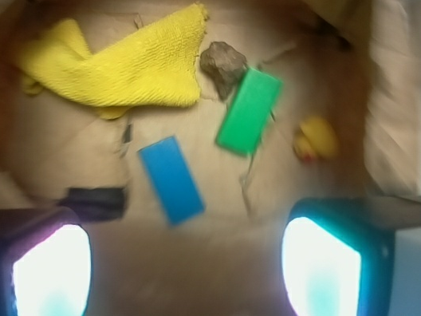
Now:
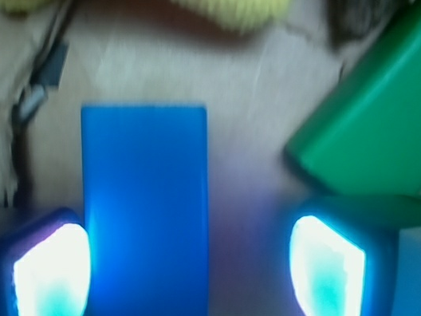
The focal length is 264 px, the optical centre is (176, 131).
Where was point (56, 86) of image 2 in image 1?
[132, 140]
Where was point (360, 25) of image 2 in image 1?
[225, 95]
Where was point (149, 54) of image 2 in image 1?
[160, 120]
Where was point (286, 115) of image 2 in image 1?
[212, 127]
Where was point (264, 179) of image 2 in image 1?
[211, 151]
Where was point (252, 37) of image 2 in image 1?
[193, 105]
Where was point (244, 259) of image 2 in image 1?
[214, 182]
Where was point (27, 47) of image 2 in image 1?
[121, 130]
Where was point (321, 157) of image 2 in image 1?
[223, 139]
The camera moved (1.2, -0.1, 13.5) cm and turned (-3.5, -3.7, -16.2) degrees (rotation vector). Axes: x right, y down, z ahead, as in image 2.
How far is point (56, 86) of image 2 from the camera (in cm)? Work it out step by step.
Match in image 1: (132, 140)
Lens distortion: small
With the camera's turn undone = (132, 140) rotated by (3.5, 3.7, 16.2) degrees = (151, 114)
Parallax in x = 151 - 56 = 95 px
Pixels from centre = 151 - 176 = -25 px
Depth = (focal length * move right - pixels from centre * move ahead) / parallax = (264 * 1.2 - (-25) * 13.5) / 95 = (316.8 - (-337.5)) / 95 = 654.3 / 95 = 6.9 cm
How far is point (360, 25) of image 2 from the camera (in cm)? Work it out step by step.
Match in image 1: (225, 95)
Lens distortion: too large to triangulate
Depth ~ 6.0 cm
